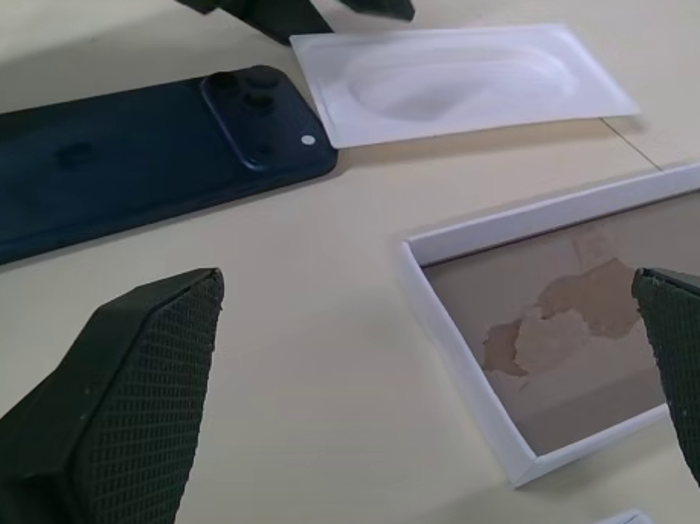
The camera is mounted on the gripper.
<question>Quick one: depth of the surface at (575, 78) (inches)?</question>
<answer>12.4 in</answer>
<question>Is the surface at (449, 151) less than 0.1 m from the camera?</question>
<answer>nope</answer>
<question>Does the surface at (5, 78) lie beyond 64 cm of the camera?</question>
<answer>nope</answer>
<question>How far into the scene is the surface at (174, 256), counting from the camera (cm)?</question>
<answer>22.1 cm</answer>
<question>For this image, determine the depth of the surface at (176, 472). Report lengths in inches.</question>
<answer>3.3 in</answer>
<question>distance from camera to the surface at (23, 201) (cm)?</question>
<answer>22.7 cm</answer>
